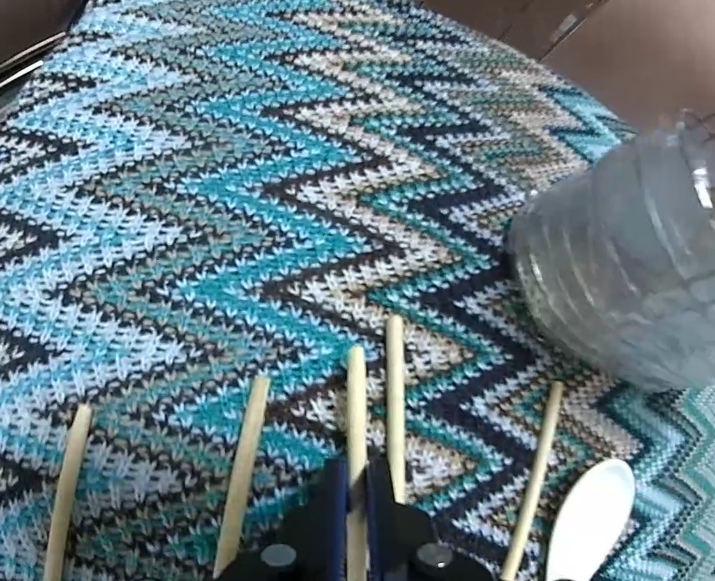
the white spoon at pixel (594, 518) depth value: 13.7 centimeters
the zigzag knitted cloth at pixel (196, 190) distance from viewpoint: 14.0 centimeters
the spot at (73, 491) z distance from camera: 9.2 centimeters
the spot at (19, 174)-the spot at (38, 510) closer to camera: the spot at (38, 510)
